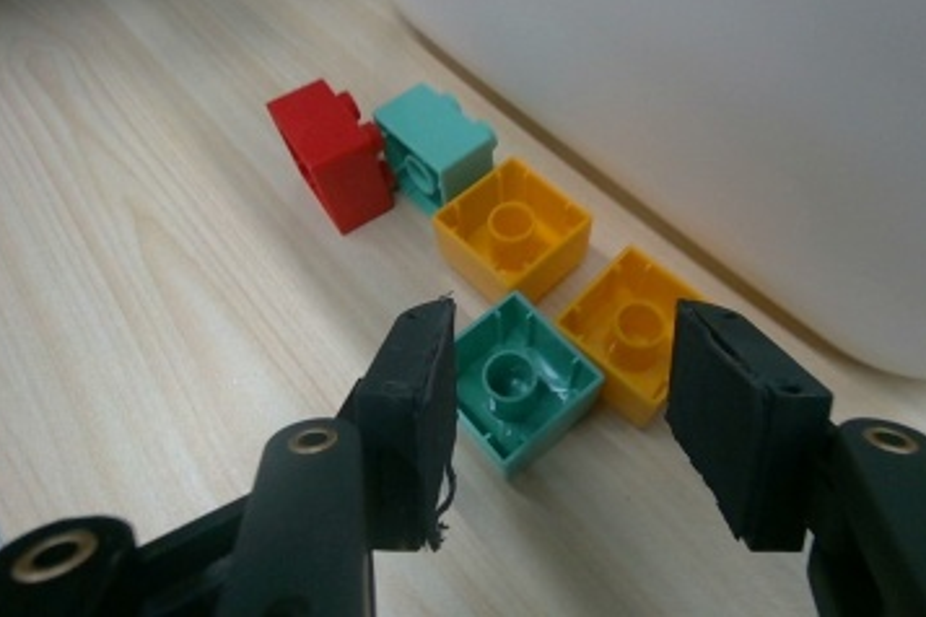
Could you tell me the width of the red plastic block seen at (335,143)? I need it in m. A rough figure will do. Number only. 0.02
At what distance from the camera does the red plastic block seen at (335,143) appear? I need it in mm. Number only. 156
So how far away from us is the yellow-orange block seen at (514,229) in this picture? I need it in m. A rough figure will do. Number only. 0.16
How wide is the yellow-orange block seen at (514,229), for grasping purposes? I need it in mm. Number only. 35
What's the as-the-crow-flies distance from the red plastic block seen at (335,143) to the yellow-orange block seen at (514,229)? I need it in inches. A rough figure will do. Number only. 2
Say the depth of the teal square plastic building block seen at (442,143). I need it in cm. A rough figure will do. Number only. 15
